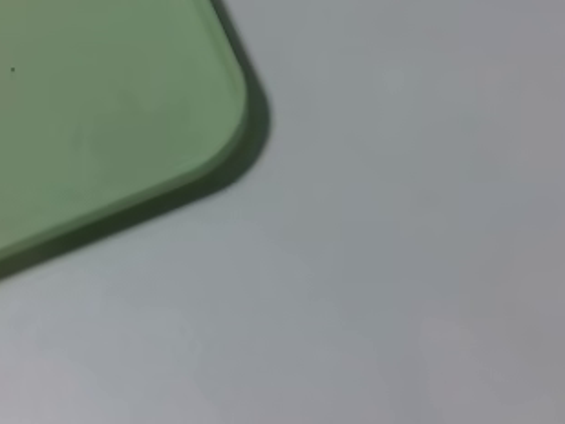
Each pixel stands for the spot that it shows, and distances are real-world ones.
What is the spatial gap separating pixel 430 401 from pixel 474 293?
4.0 centimetres

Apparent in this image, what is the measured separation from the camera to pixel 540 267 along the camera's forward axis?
1.241 feet

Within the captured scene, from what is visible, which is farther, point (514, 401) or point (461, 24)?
point (461, 24)

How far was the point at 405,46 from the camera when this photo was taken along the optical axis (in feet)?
1.398

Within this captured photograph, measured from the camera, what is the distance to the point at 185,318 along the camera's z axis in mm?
389

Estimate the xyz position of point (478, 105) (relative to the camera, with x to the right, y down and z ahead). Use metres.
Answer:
(0.071, -0.039, 0.410)

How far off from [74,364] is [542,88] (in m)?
0.194

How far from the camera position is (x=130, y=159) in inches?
16.50

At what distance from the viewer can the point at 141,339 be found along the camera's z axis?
38.8 cm

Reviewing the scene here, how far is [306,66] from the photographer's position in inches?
16.90

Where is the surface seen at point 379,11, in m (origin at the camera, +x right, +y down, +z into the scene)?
(0.038, -0.079, 0.435)

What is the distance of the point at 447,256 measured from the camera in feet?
1.264

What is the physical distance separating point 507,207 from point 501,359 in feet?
0.179

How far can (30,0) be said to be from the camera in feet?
1.519

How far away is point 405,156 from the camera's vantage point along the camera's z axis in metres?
0.405

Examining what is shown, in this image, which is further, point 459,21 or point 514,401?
point 459,21

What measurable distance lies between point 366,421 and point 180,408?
2.44 inches

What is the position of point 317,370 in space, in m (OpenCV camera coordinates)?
(0.011, 0.052, 0.374)

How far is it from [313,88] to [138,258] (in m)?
0.093

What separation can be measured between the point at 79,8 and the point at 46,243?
0.354ft
